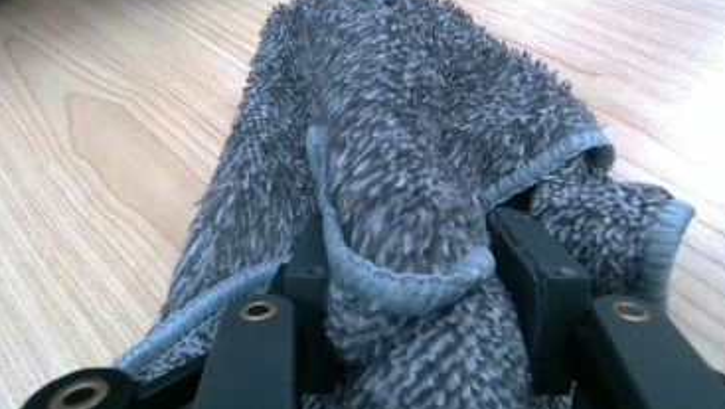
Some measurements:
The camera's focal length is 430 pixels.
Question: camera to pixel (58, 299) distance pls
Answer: 12.1 centimetres

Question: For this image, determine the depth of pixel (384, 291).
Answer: 6.4 centimetres

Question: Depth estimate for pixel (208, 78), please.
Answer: 16.9 centimetres

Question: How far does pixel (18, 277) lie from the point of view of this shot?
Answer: 12.6 centimetres

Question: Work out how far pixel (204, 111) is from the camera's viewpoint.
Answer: 15.8 centimetres

